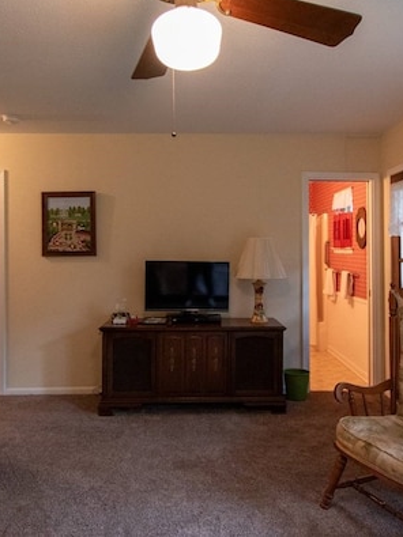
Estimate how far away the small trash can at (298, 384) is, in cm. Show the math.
Endpoints: (296, 368), (296, 401)
Actual size ≈ 29.7 cm
Size in pixels = 401 − 368 = 33 px
Focal length ≈ 420 px
Distance from the camera = focal length × actual size / size in pixels = 420 × 29.7 / 33 = 378.0 cm
